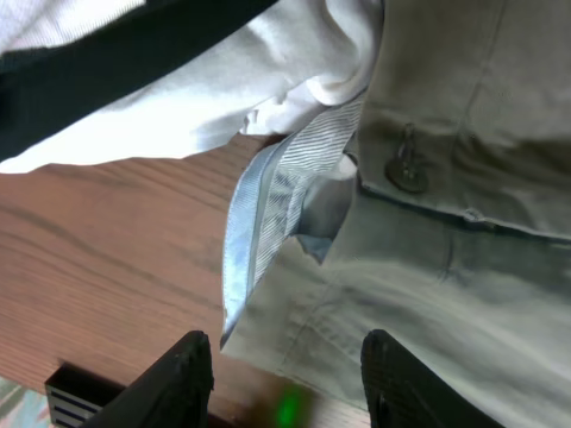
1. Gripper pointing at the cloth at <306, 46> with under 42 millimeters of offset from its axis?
No.
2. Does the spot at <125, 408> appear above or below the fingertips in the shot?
Below.
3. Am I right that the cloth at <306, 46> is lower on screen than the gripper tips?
No.
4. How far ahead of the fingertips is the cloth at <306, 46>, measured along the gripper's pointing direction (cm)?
Approx. 8 centimeters.
